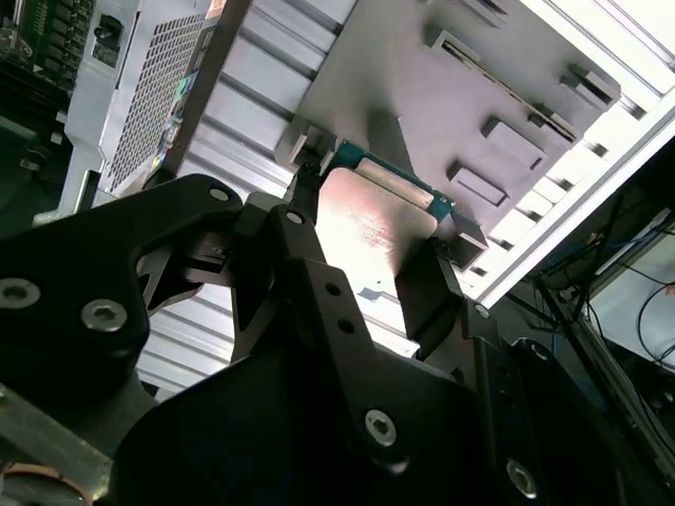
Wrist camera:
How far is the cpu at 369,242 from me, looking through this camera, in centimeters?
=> 14.8 cm
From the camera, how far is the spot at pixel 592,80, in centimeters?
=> 31.0 cm
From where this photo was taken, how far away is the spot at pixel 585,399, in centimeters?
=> 9.9 cm
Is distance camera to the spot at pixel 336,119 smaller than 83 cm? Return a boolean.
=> true
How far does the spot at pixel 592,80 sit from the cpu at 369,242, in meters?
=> 0.273 m
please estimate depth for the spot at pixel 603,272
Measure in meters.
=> 1.296 m
